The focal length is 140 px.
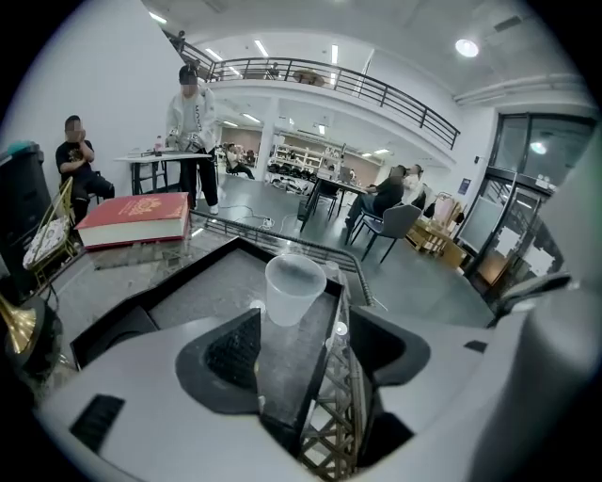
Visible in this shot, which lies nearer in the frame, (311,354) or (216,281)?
(311,354)

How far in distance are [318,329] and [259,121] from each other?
5218 mm

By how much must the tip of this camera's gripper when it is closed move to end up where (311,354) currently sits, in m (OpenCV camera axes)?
(0.003, 0.085, 0.035)

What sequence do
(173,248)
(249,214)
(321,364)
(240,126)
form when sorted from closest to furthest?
(321,364) < (173,248) < (249,214) < (240,126)

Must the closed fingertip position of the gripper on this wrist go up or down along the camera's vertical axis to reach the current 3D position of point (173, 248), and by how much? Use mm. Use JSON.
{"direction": "up", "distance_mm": 38}

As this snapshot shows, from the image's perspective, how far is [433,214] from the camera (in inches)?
122.07

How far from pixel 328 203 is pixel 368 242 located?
5.120 feet

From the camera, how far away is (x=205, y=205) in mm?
1853

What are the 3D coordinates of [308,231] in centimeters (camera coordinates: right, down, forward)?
(6.9, -12.9, 192.8)

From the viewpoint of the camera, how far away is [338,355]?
15.9 cm

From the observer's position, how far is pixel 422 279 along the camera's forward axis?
165.8 centimetres

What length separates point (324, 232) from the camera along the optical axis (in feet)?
6.599

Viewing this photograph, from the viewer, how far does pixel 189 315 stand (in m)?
0.139

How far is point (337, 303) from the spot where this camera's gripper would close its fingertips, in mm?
126

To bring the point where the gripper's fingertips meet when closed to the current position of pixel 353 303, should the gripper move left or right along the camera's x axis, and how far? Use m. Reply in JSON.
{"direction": "right", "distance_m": 0.086}

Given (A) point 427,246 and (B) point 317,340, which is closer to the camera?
(B) point 317,340

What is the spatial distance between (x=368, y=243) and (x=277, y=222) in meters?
1.425

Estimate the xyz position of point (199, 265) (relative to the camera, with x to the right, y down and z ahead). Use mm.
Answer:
(-163, 39, 194)

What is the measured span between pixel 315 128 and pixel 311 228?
351.6 centimetres

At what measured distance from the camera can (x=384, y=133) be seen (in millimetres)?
2971

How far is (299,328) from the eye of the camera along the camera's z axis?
0.173 meters

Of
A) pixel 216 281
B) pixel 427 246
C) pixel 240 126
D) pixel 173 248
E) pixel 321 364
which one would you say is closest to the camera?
pixel 321 364

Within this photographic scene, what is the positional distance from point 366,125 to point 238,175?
12.362 ft

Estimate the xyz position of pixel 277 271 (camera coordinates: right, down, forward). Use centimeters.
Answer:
(-2.9, 3.6, 16.0)

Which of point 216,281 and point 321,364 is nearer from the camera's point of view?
point 321,364

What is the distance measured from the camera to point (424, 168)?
11.812 feet

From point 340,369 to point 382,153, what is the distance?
5.257 m
